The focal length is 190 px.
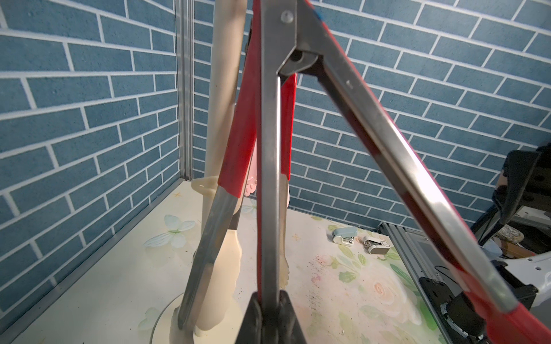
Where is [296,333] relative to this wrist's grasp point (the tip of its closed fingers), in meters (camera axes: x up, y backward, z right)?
(0.003, 0.029, 0.009)

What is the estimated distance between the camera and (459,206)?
64.7 cm

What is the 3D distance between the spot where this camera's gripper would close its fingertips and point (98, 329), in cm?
35.5

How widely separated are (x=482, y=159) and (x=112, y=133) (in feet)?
3.13

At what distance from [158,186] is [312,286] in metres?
0.49

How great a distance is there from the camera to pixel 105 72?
329 millimetres

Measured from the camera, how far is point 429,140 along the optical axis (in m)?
0.56

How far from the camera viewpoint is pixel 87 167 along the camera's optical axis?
0.34 meters

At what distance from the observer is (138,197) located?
1.626 ft

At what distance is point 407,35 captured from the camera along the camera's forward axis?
1.509 feet

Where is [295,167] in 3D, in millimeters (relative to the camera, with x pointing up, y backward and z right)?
(51, -653, 88)

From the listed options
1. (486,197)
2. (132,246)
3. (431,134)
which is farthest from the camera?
(486,197)

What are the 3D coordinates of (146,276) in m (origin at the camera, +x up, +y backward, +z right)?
(-0.164, -0.365, -0.233)

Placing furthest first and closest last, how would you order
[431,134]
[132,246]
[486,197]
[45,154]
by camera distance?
[486,197], [431,134], [132,246], [45,154]

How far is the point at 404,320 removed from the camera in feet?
1.34

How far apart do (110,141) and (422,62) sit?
72.9cm

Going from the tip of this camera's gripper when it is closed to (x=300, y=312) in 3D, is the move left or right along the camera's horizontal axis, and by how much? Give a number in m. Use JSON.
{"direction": "right", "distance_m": 0.061}

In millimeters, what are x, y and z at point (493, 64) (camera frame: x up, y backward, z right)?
(271, -466, 541)

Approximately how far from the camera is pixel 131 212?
48.4 cm

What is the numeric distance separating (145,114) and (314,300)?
21.32 inches

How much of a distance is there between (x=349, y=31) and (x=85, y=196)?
656 millimetres

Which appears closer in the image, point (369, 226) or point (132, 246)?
point (132, 246)

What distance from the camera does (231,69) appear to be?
0.427 feet

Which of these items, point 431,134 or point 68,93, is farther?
point 431,134

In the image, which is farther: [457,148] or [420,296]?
[457,148]

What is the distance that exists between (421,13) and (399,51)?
0.07 metres

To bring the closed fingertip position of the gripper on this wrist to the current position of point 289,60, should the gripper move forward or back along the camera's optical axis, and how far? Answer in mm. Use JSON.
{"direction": "back", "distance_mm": 22}
